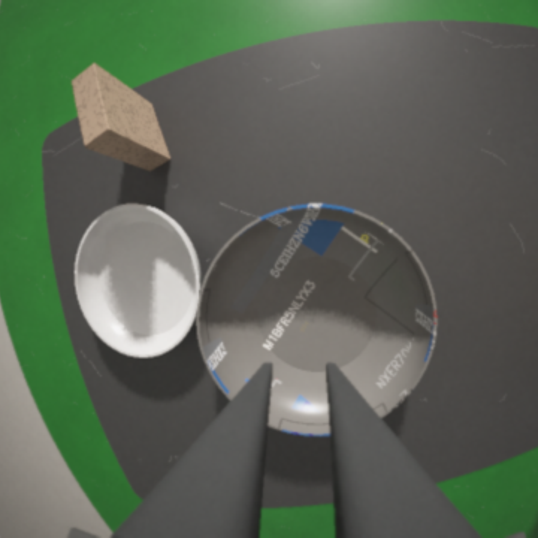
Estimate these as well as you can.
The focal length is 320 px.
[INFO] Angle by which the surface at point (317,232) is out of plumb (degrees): 55
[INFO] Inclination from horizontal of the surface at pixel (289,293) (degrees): 0
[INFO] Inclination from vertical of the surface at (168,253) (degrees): 90
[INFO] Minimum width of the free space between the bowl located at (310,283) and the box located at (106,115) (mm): 77
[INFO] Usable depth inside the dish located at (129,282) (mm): 16
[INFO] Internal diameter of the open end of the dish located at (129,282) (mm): 95
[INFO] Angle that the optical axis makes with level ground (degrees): 79
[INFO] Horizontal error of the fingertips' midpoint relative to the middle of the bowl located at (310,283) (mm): 7
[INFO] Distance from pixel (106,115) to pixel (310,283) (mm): 147
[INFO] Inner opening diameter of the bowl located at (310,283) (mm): 126
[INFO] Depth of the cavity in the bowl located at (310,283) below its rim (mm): 31
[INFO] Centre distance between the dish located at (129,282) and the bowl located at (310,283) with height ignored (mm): 119
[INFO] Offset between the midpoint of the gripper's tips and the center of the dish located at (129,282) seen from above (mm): 114
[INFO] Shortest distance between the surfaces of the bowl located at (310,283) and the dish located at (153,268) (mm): 7
